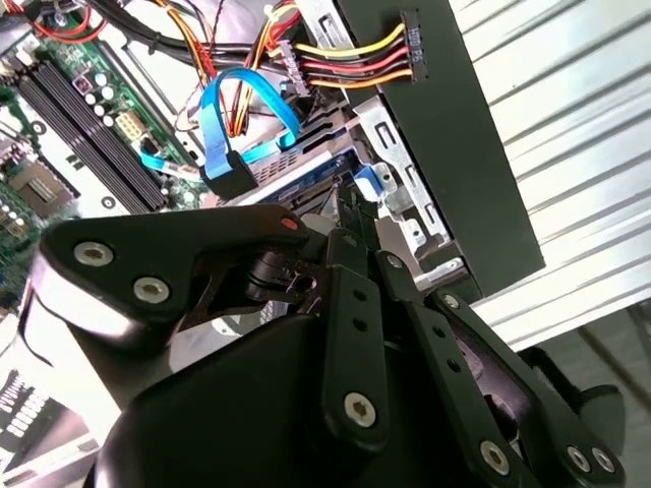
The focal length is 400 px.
Please give distance of the spot at pixel 293,401 from the spot at pixel 234,38. Measure in cm. Return JSON.
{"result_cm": 29.1}
Which has the larger distance to the camera, the spot at pixel 234,38 or the spot at pixel 332,412? Return JSON.
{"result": "spot at pixel 234,38"}
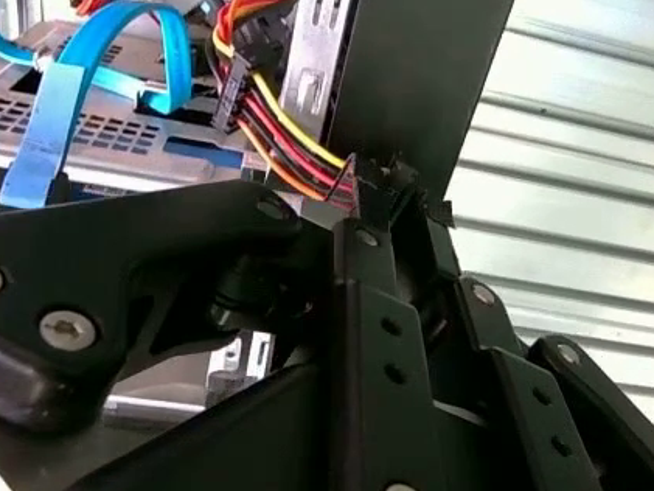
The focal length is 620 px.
Please give distance of the spot at pixel 8,364 from the spot at pixel 566,308. Measure in cm. Return JSON.
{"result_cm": 41.3}
Which has the larger distance to the camera, the spot at pixel 418,6 or the spot at pixel 8,364? Return JSON.
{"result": "spot at pixel 418,6"}
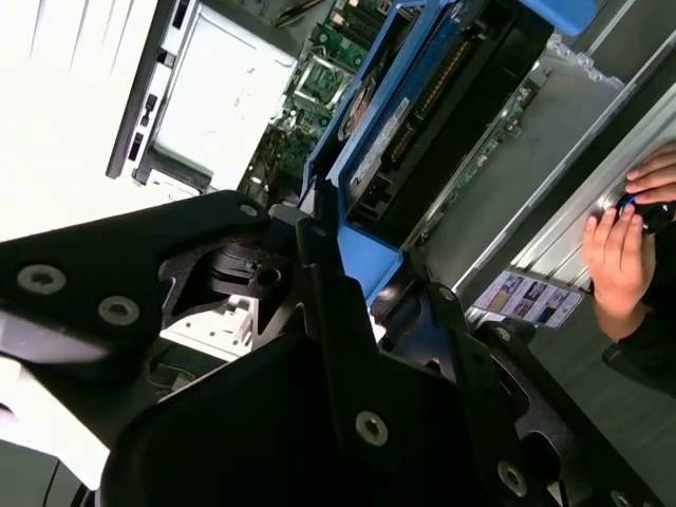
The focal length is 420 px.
Please give distance of the spot at pixel 356,152 from the spot at pixel 172,292. Measure in cm. Return JSON.
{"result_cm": 8.7}
Which has the larger distance to the camera, the spot at pixel 509,126 or the spot at pixel 172,292? Return JSON.
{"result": "spot at pixel 509,126"}
